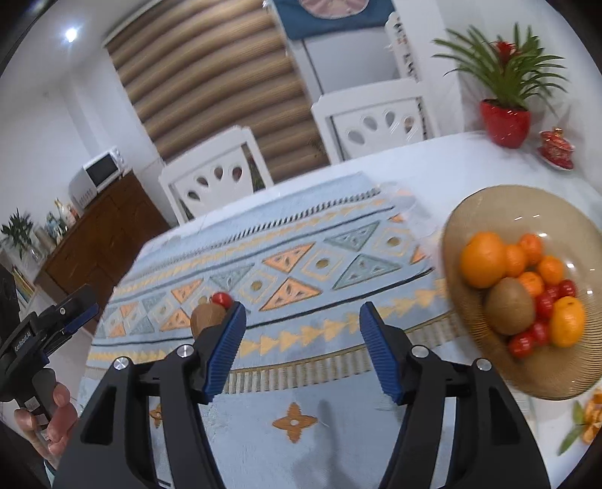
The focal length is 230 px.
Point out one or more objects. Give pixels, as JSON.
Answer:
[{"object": "tan bowl", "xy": [500, 210]}]

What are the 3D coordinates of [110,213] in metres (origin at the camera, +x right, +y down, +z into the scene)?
(-1.308, -0.239, 1.174)

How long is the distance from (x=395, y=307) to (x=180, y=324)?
0.31 meters

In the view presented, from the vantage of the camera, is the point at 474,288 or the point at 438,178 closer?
the point at 474,288

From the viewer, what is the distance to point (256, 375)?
22.8cm

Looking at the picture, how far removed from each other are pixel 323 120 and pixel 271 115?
1.16m

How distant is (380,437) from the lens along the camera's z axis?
0.463 feet

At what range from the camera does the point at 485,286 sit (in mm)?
177

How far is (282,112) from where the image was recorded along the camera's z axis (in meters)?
1.50

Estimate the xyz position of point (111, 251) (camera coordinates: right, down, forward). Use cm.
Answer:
(-123.4, 2.2, 113.2)

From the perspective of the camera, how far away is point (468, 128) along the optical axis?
0.49 metres

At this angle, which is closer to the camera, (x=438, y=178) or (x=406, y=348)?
(x=406, y=348)

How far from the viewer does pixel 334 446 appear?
14.8cm

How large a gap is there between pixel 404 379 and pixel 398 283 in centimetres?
20.1

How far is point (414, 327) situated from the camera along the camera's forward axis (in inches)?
8.10

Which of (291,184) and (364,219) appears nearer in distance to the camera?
(364,219)

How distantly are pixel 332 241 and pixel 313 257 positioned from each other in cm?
3.6

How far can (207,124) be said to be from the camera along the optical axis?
148.4 cm
